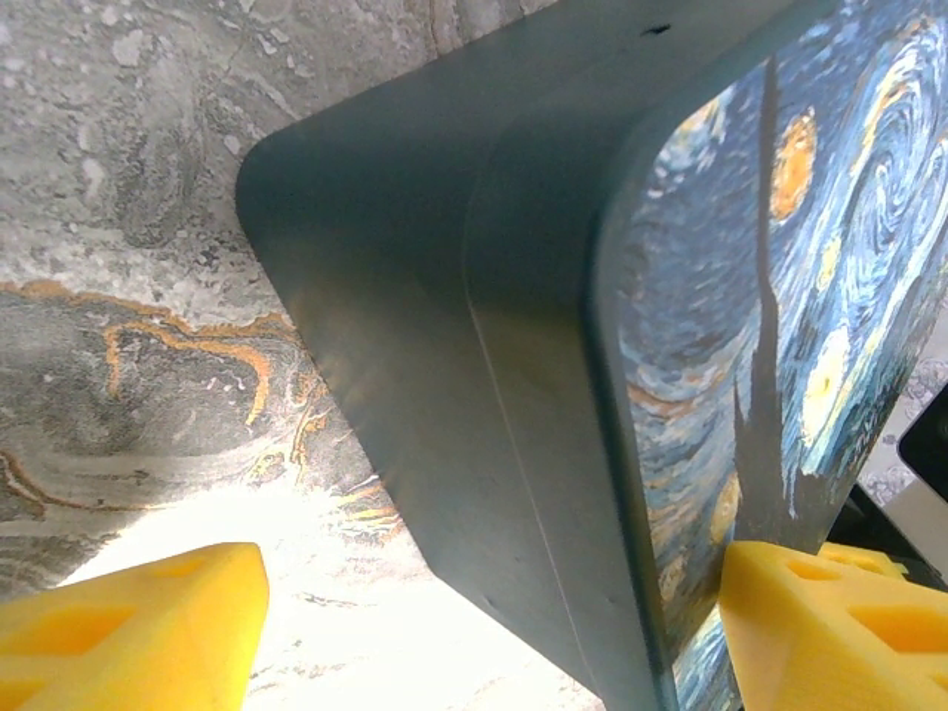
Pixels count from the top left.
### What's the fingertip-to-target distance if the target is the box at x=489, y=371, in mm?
Around 43 millimeters

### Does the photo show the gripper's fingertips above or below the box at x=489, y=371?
Below

